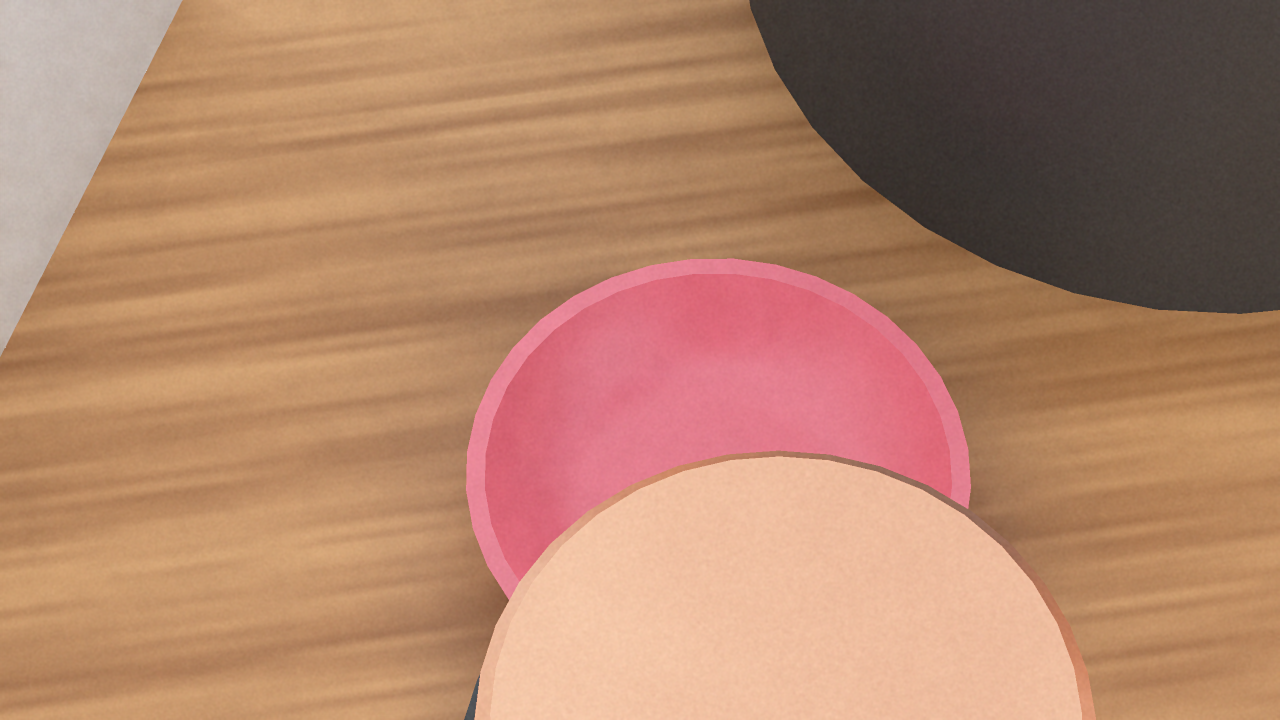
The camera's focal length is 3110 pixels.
(1) Distance from camera to the point at (265, 509): does it exceed 40 inches? Yes or no?
Solution: no
(2) In this image, is the point at (1012, 703) over 21 inches away from the camera? Yes or no?
Solution: no
(3) Can you tell how far the point at (983, 510) is from the camera?
Solution: 20.3 inches
